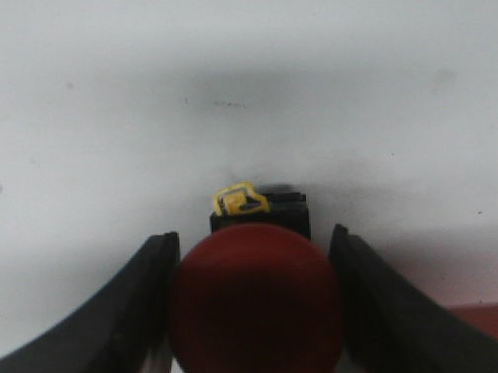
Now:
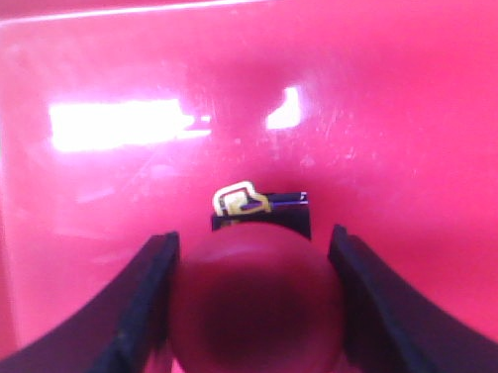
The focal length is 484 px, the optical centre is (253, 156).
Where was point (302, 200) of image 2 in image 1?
moved
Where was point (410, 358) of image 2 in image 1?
on the gripper
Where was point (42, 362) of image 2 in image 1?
on the gripper
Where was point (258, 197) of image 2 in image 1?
moved
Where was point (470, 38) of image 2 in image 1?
out of view
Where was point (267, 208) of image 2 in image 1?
moved
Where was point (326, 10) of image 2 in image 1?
out of view
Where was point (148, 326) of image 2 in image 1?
on the gripper
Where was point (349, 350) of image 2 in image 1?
on the gripper
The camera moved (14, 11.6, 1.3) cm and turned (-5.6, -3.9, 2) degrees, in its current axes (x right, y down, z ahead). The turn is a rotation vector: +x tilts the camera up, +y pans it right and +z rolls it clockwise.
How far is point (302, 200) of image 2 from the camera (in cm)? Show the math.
Same point in image 1: it moved, so can't triangulate
Estimated depth ≈ 13.2 cm
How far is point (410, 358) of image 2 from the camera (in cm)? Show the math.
Same point in image 1: it moves with the camera, so can't triangulate
Estimated depth ≈ 7.1 cm
